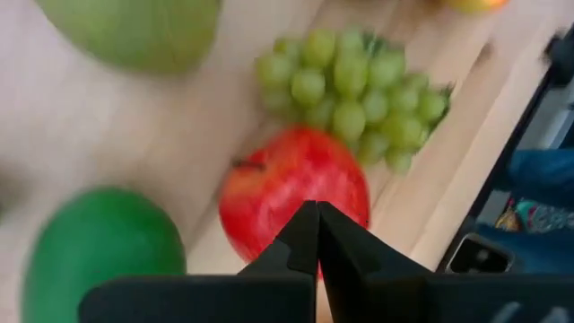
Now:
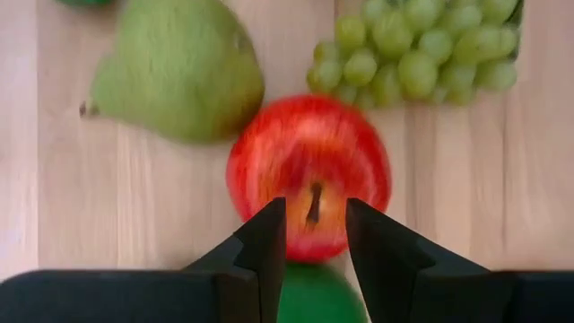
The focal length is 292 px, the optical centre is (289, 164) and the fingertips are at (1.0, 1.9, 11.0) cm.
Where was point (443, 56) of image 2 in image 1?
[374, 121]
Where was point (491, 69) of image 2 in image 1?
[399, 153]
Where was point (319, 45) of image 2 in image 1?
[284, 39]
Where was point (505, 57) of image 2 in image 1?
[412, 150]
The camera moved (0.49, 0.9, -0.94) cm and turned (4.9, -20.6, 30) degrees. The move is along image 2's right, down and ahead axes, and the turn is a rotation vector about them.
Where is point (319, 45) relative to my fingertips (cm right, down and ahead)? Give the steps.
Match in image 1: (284, 39)
Lens distortion: small, but the point shifts too little to triangulate reliably
Estimated depth ≈ 17.0 cm
Right of the camera = (x - centre x) × depth / focal length = (319 - 289) × 17.0 / 292 = 1.7 cm
Down from the camera = (y - centre y) × depth / focal length = (45 - 164) × 17.0 / 292 = -6.9 cm
From the fingertips = (right, down, depth) - fingertips = (1.7, -6.9, 17.0) - (1.0, 1.9, 11.0) = (0.7, -8.8, 6.0) cm
Between the fingers? no
